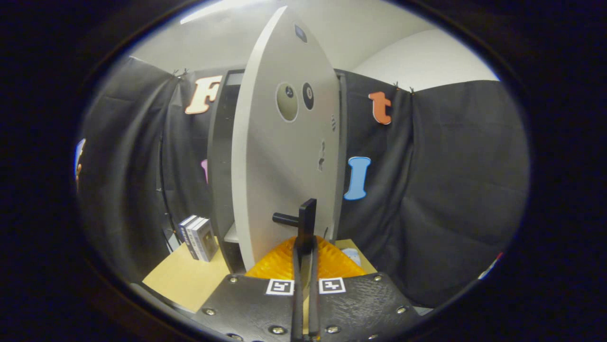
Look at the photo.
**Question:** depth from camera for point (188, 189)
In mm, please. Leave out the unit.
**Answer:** 598

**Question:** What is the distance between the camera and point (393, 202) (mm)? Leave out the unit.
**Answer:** 759

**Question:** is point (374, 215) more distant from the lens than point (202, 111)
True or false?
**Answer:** true

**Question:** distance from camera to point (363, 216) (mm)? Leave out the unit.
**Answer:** 746

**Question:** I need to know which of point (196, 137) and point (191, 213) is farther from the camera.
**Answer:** point (191, 213)

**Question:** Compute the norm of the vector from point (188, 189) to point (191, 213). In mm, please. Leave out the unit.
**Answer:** 150

